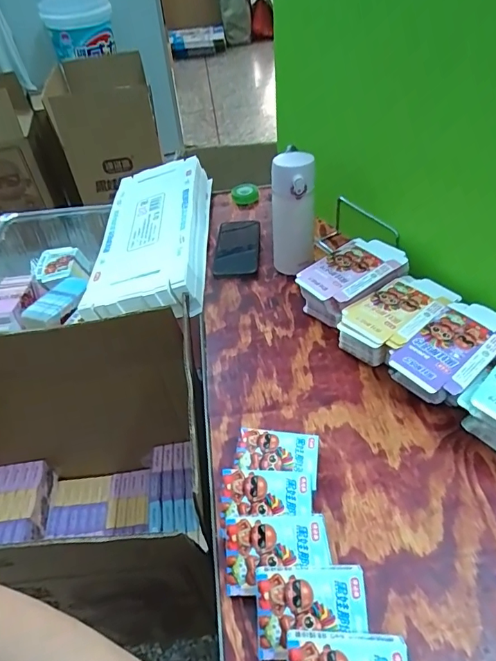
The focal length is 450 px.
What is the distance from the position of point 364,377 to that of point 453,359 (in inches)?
4.44

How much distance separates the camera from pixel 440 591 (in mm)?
410

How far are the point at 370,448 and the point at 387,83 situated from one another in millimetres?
754

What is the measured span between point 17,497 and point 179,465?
0.359 m

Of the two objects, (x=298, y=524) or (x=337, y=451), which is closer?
(x=298, y=524)

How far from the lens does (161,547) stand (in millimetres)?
629

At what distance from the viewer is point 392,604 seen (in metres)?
0.407

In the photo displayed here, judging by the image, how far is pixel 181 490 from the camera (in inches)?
37.44

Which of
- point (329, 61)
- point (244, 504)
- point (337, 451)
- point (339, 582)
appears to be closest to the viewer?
point (339, 582)

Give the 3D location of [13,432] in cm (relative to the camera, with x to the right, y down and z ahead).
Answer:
(-47.0, 20.5, 89.5)

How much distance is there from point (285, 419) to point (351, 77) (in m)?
0.703

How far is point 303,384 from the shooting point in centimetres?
59.2

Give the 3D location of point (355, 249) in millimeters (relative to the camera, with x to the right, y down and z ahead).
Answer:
(162, -122, 677)

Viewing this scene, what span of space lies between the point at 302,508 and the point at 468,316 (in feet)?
1.051

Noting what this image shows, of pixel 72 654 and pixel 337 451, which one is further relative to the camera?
pixel 337 451

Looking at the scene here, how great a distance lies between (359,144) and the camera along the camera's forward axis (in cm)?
96.1

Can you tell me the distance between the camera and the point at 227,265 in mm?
786

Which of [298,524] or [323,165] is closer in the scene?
[298,524]

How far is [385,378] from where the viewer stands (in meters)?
0.591

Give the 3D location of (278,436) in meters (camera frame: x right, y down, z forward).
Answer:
(0.035, 0.122, 0.514)

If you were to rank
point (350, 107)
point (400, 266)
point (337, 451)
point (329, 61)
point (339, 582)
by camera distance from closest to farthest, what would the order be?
point (339, 582) → point (337, 451) → point (400, 266) → point (329, 61) → point (350, 107)

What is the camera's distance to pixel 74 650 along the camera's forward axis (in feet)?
0.986

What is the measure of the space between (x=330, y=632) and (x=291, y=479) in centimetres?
13.2
